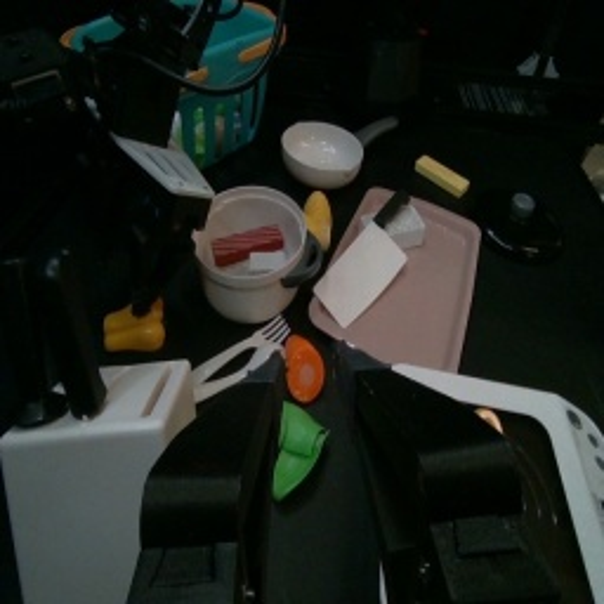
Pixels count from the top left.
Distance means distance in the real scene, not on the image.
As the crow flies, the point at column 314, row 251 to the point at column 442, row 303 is 14.3 centimetres.
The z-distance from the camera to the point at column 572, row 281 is 42.0 centimetres.
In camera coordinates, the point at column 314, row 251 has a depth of 36.9 centimetres.
